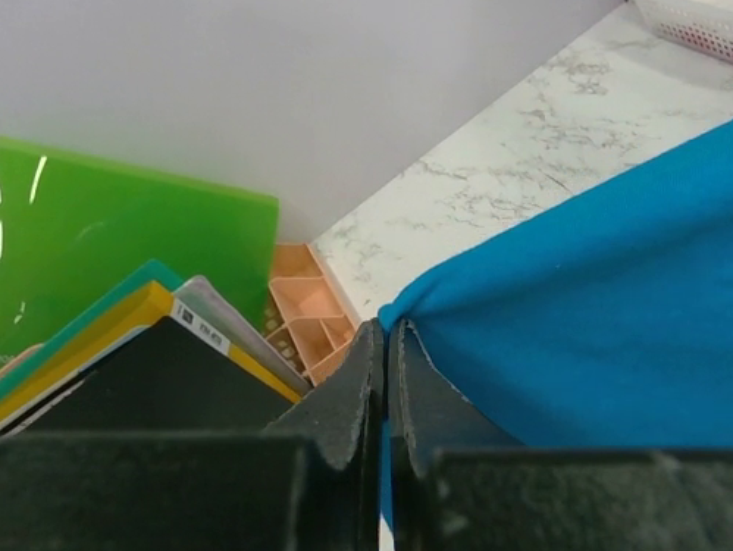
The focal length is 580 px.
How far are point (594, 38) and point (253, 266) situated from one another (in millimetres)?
620

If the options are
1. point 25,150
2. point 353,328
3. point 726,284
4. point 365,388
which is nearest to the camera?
point 365,388

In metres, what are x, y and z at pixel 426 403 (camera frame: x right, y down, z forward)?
(0.009, 0.020, 0.089)

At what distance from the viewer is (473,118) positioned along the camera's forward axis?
883mm

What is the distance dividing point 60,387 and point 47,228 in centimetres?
23.7

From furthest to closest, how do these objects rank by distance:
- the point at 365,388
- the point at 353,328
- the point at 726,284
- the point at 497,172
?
1. the point at 497,172
2. the point at 353,328
3. the point at 726,284
4. the point at 365,388

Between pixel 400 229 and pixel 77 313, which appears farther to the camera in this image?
pixel 400 229

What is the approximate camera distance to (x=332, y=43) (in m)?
0.723

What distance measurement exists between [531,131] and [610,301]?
0.700 metres

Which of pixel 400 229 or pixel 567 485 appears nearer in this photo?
pixel 567 485

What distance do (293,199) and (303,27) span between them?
23.9 cm

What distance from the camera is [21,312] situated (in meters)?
0.600

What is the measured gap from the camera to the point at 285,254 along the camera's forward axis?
2.679 feet

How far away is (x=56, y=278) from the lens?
61.6 cm

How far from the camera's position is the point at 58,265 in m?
0.616

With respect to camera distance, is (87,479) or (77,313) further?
(77,313)

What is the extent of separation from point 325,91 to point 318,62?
0.133 ft

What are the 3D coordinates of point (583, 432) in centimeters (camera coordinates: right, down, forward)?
(6.7, 4.8, 17.4)

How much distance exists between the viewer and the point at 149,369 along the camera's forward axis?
45.0 centimetres

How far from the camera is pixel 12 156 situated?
0.585 metres

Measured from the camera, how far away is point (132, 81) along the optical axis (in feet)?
2.138

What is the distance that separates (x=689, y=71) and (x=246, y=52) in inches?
22.84

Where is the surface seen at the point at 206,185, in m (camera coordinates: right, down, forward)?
(-0.193, -0.109, 0.703)
